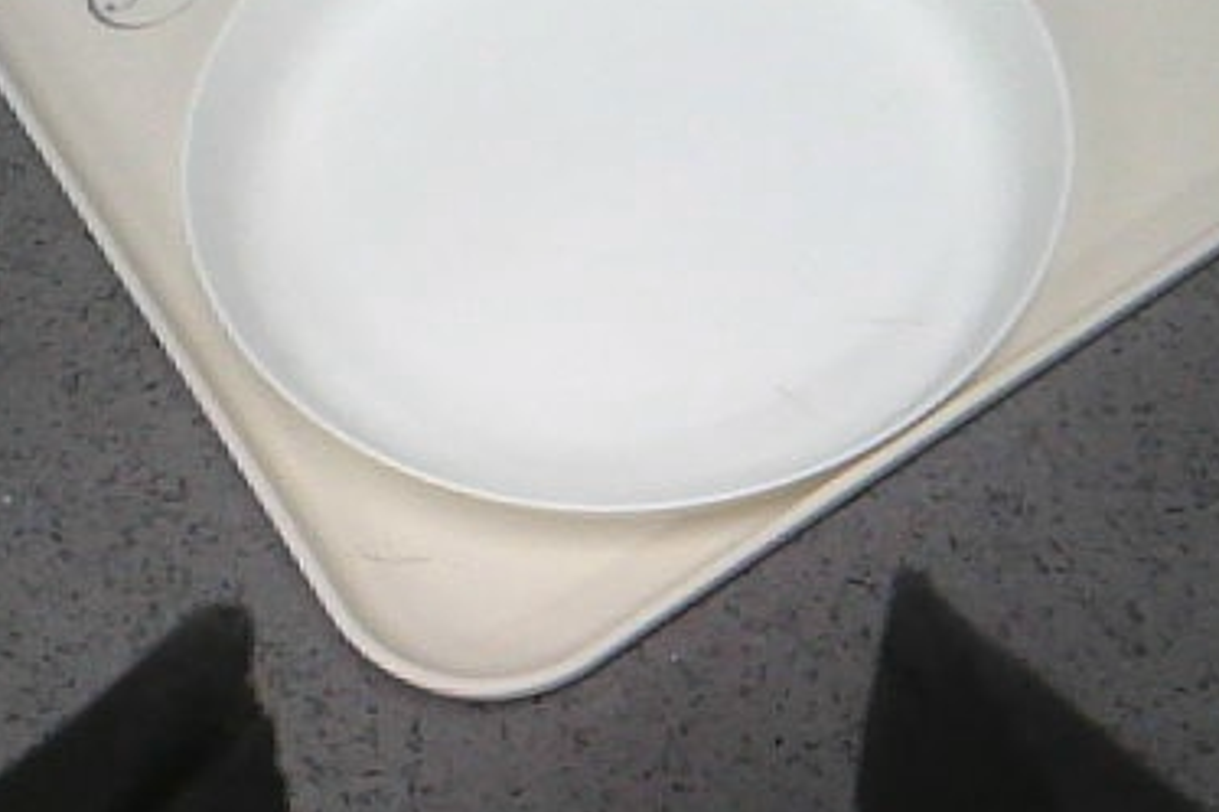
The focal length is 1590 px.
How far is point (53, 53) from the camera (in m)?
0.381
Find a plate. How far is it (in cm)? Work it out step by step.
Location: (624, 154)
Endpoints: (184, 164), (1067, 164)
Apparent size = 1067 − 184 = 883 px
Actual size ≈ 18.3 cm
Distance = focal length × actual size ÷ apparent size = 1590 × 18.3 ÷ 883 = 33.0 cm
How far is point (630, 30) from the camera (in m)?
0.370
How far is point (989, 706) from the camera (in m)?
0.099
